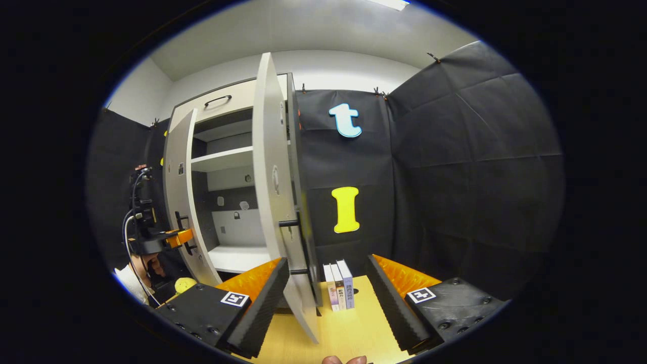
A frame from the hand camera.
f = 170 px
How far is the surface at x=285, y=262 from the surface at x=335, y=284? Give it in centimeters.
29.3 cm.
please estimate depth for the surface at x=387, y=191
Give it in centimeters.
82.5 cm.
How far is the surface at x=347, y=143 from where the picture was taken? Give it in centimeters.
79.5 cm.
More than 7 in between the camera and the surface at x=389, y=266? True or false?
False.
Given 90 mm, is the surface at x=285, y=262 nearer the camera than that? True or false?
False.
